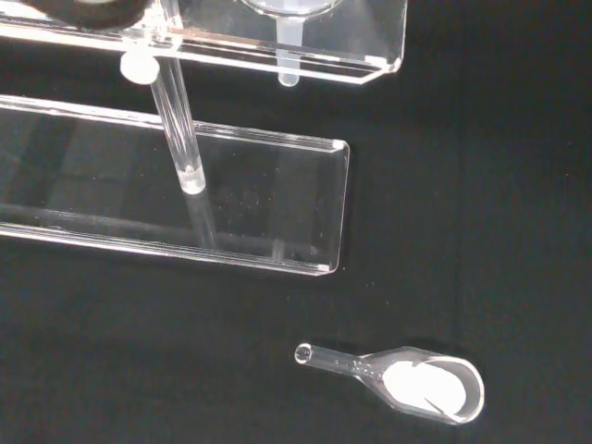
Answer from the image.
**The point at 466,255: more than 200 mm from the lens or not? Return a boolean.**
true

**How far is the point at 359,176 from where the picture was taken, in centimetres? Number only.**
38.3

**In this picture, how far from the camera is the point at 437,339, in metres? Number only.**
0.339

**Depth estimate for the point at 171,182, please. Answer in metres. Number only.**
0.372

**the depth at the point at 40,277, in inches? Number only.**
13.5

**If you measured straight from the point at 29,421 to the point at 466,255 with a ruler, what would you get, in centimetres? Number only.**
27.3

